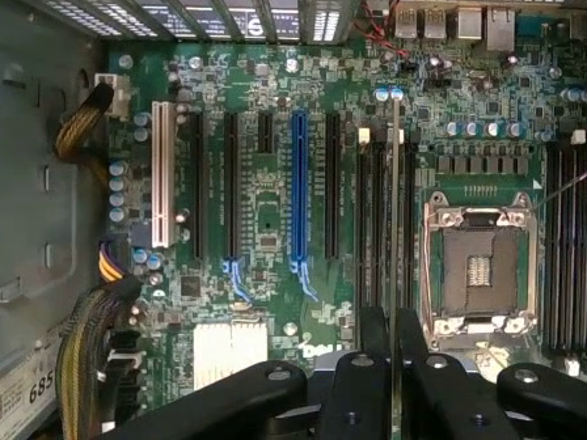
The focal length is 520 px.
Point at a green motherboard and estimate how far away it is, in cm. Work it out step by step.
Location: (482, 114)
Edge pixels: (111, 227), (547, 196)
Size in pixels = √((547 - 111)² + (227 - 196)²) = 437 px
Real size ≈ 27.6 cm
Depth = focal length × real size / size in pixels = 520 × 27.6 / 437 = 32.8 cm
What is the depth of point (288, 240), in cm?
32.3
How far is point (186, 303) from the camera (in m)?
0.319
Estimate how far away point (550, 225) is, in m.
0.333
